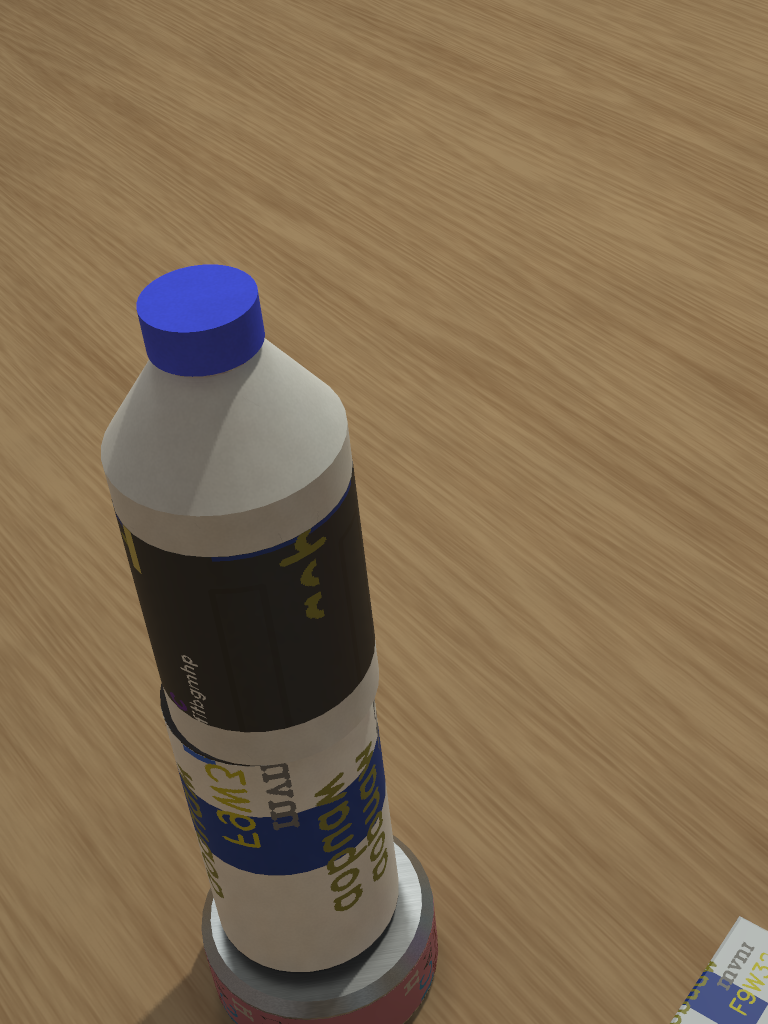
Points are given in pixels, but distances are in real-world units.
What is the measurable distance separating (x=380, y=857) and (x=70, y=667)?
0.240 meters

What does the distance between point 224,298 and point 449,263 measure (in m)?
0.572

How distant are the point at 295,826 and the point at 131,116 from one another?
77.9cm

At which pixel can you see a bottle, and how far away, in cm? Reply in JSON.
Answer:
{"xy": [241, 527], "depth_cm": 36.9}

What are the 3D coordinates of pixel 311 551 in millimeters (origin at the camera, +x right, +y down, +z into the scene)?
(-19, 10, 384)

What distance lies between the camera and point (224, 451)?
1.194 feet

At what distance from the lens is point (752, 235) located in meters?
0.912

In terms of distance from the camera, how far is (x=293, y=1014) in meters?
0.507

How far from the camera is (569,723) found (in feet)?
2.081

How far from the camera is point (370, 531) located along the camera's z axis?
737 millimetres

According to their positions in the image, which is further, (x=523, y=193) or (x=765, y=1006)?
(x=523, y=193)

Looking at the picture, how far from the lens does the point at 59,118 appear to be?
1116mm

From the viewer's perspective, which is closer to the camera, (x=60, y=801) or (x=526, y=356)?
(x=60, y=801)

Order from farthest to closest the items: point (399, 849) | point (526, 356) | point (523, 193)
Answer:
1. point (523, 193)
2. point (526, 356)
3. point (399, 849)

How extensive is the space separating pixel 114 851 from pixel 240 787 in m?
0.182

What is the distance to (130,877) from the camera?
1.947ft

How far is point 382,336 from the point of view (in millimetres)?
864

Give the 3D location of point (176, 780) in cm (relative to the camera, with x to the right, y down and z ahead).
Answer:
(-8.8, 11.4, 62.9)
